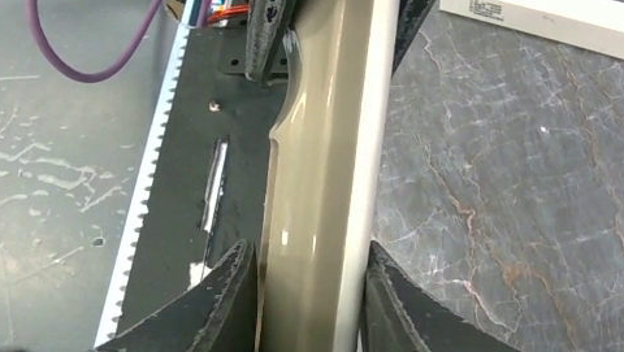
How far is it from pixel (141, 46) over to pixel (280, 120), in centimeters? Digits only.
39.4
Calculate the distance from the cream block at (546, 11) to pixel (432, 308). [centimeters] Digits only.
35.9
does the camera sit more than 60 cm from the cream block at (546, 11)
no
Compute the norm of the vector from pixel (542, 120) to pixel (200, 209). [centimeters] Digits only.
24.8
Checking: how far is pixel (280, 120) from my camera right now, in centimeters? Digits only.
12.9
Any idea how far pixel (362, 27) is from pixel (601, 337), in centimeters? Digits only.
28.7
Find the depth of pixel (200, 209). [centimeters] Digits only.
40.1
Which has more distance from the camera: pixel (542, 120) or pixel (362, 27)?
pixel (542, 120)
